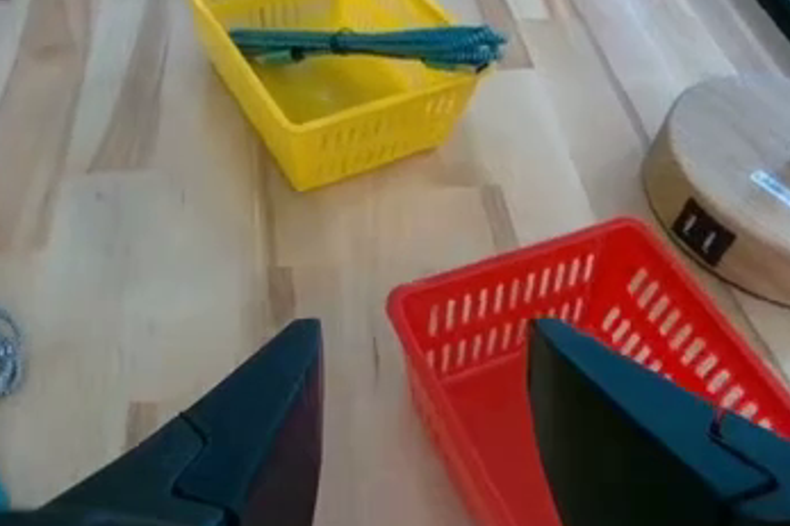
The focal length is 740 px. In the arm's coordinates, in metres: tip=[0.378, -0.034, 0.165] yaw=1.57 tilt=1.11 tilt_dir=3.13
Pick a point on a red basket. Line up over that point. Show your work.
Red basket: at (495, 424)
Where the gripper would land: below the image
Error right in the image ≈ 0.042 m
Error up in the image ≈ 0.082 m
Image right, in the arm's axes = (cos(yaw), sin(yaw)) = (cos(1.57), sin(1.57)) = (0.001, 1.000)
Image up, in the arm's axes = (-sin(yaw), cos(yaw)) = (-1.000, 0.001)
Move = error right × image right + error up × image up = 0.042 × (0.001, 1.000) + 0.082 × (-1.000, 0.001) = (-0.082, 0.042) m
Goal = tip + move = (0.378, -0.034) + (-0.082, 0.042) = (0.296, 0.008) m
Length of the move = √((-0.082)² + 0.042²) = 0.092 m
Lined up before the move (within 0.02 m)? 0.092 ≥ 0.02, so no
